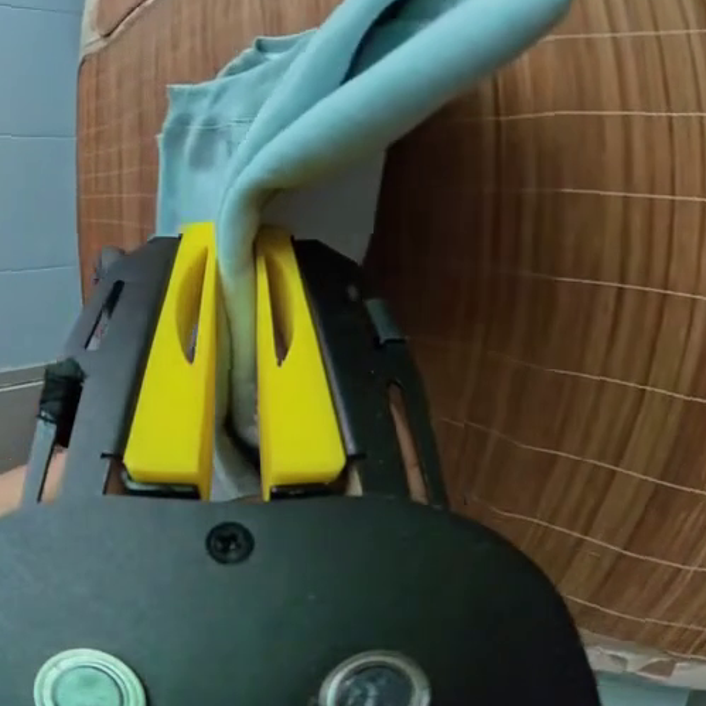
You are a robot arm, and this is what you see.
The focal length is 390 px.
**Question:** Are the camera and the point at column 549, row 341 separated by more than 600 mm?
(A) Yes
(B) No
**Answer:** B

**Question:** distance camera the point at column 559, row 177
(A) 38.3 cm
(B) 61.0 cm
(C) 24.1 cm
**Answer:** C

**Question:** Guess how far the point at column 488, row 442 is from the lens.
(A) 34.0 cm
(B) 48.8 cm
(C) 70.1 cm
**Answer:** A

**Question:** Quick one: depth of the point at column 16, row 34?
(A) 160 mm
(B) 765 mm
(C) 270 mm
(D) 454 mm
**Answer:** B

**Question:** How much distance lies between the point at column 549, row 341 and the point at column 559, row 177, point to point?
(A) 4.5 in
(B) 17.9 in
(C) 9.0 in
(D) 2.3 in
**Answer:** A

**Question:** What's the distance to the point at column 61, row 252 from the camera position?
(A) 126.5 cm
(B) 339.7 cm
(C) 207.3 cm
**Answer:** A

